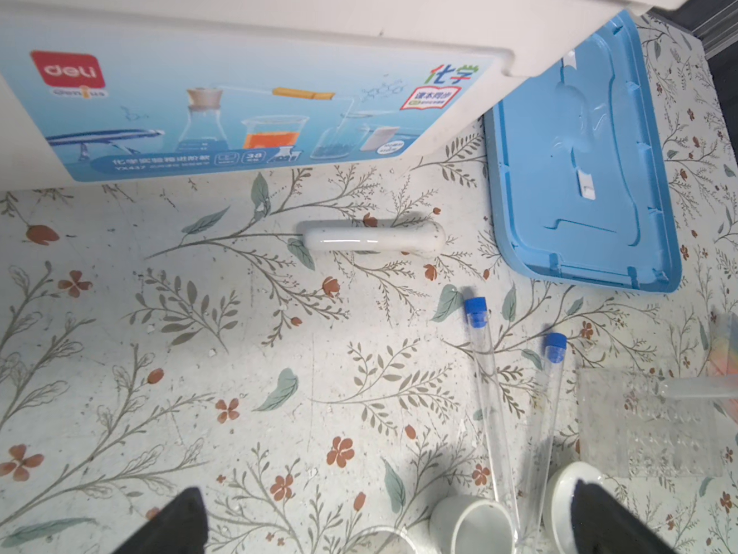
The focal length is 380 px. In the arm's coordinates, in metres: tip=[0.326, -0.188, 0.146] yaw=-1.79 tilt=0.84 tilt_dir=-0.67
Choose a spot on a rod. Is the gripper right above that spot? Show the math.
Rod: at (370, 239)
Where the gripper would land: (282, 452)
Offset right in the image ≈ 0.044 m
Offset up in the image ≈ 0.119 m
Image right, in the arm's axes = (cos(yaw), sin(yaw)) = (cos(-1.79), sin(-1.79)) = (-0.217, -0.976)
Image up, in the arm's axes = (-sin(yaw), cos(yaw)) = (0.976, -0.217)
Move = offset right × image right + offset up × image up = 0.044 × (-0.217, -0.976) + 0.119 × (0.976, -0.217) = (0.107, -0.069) m
Goal = tip + move = (0.326, -0.188) + (0.107, -0.069) = (0.433, -0.257) m
Distance to move = √(0.107² + (-0.069)²) = 0.127 m
Lined up (within 0.02 m)? 0.127 ≥ 0.02, so no
